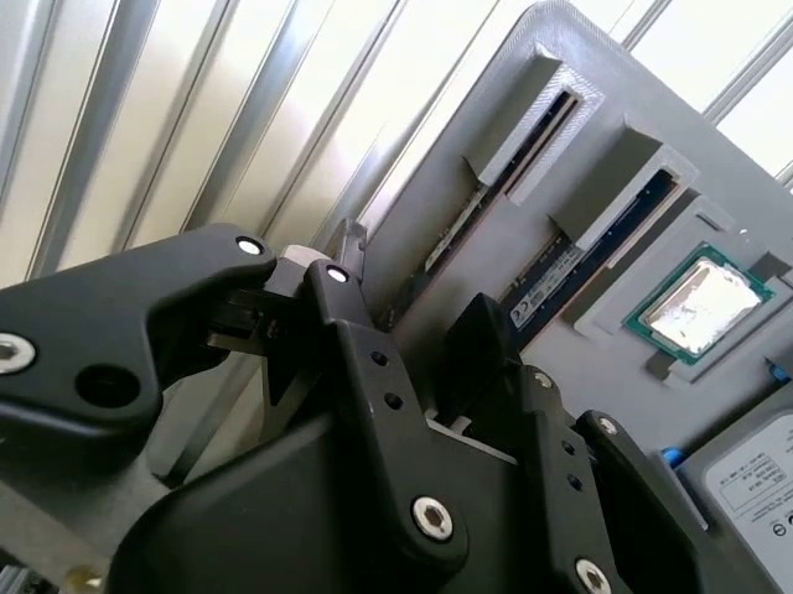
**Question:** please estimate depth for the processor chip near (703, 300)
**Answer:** The depth is 16.5 centimetres.

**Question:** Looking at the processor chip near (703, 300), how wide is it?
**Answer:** Probably around 3.7 centimetres.

